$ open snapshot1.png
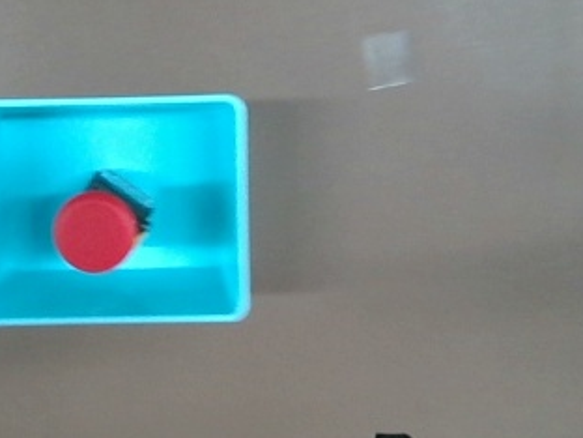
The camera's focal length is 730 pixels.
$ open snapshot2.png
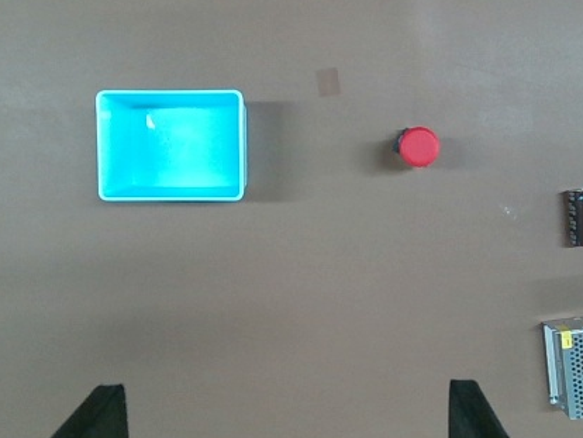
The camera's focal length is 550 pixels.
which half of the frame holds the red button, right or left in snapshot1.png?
Left.

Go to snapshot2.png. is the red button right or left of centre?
Right.

